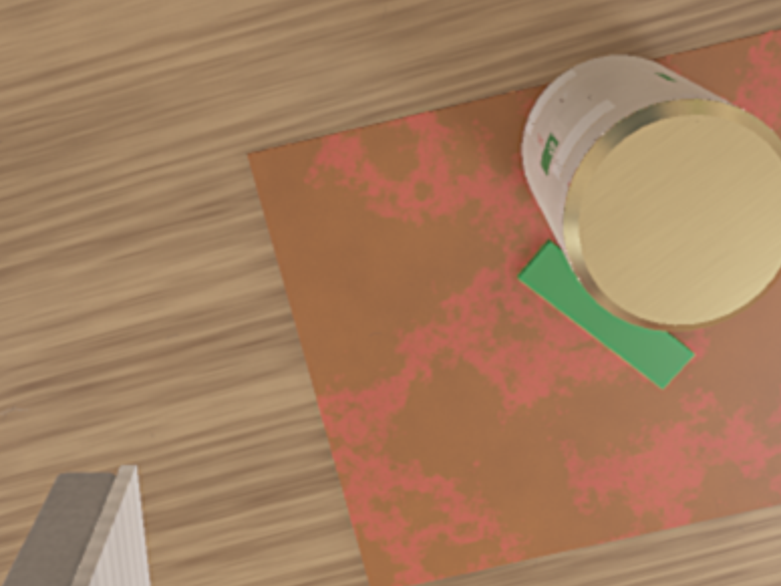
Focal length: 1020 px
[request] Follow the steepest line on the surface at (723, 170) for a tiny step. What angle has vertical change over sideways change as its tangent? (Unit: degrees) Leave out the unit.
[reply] 0
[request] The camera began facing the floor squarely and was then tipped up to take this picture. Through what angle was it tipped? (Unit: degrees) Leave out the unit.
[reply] 20
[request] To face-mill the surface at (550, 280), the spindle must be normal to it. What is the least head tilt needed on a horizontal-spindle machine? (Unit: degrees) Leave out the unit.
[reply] 90
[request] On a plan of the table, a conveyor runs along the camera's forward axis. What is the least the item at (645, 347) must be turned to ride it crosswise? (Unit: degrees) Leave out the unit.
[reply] 38
